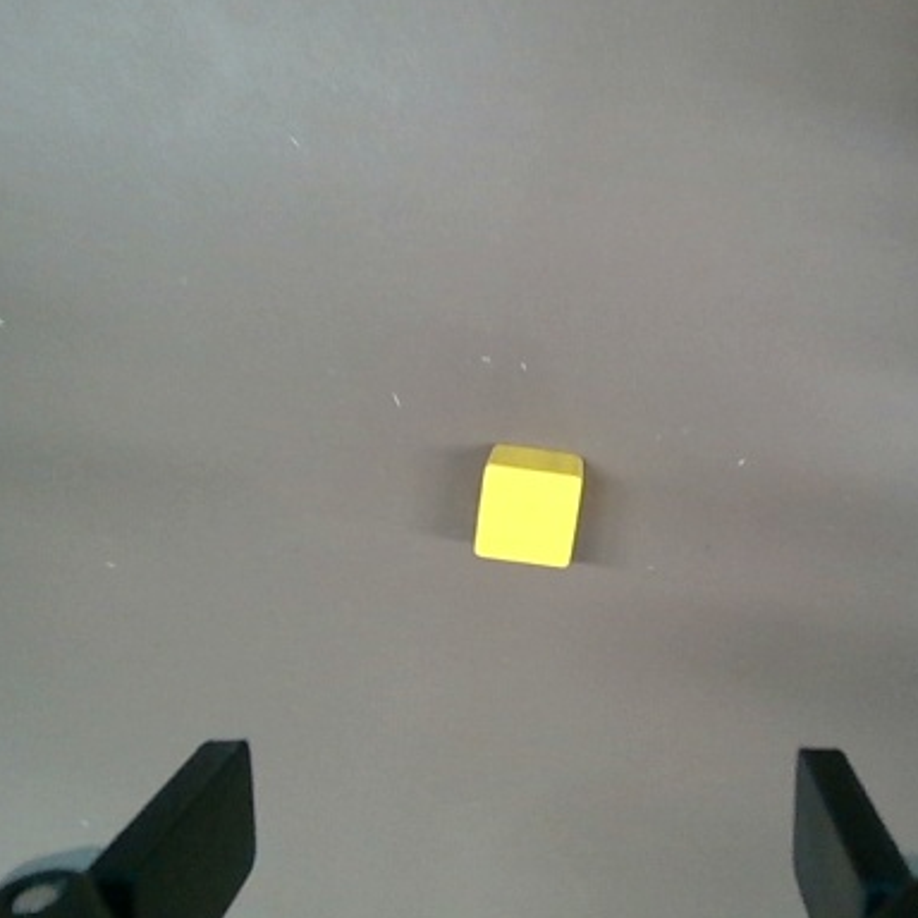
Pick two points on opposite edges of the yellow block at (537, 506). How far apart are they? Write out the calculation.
Real span ≈ 4.8 cm
Edge pixels: (482, 499), (577, 512)
Span in the image = √((577 - 482)² + (512 - 499)²) = 96 px
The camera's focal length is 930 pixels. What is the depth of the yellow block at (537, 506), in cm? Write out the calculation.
Distance from the camera = focal length · real span / span in the image = 930 · 4.8 / 96 = 46.5 cm
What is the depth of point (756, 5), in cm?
46.0
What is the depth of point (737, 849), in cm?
56.3
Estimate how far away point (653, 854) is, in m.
0.56
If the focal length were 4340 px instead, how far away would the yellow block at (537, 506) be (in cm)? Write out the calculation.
Distance from the camera = focal length · real span / span in the image = 4340 · 4.8 / 96 = 217.0 cm
